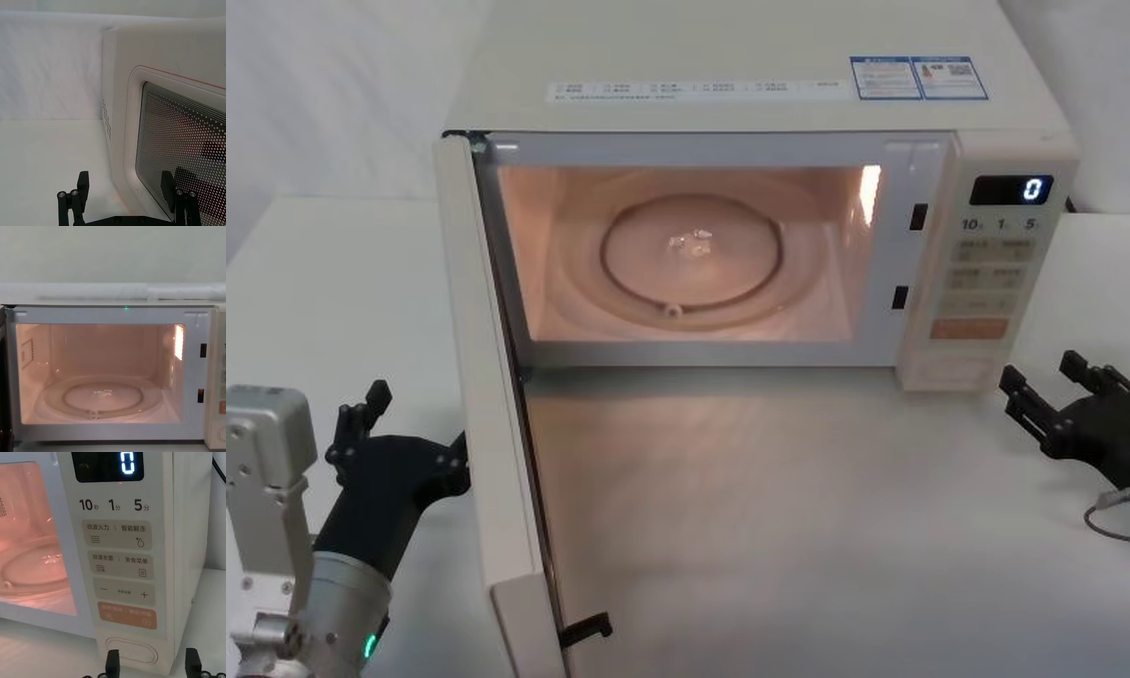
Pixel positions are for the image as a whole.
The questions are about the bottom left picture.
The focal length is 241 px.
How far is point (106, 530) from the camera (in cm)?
18.9
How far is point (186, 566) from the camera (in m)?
0.255
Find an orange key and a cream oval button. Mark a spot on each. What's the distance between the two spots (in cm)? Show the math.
Orange key: pixel (127, 615), depth ≈ 22.6 cm
Cream oval button: pixel (130, 650), depth ≈ 25.0 cm
Difference in the image plane ≈ 4.0 cm
Depth difference = 25.0 - 22.6 = 2.4 cm
Total distance = √(difference in the image plane² + depth difference²) = √(4.0² + 2.4²) = 4.7 cm
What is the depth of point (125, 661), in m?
0.262
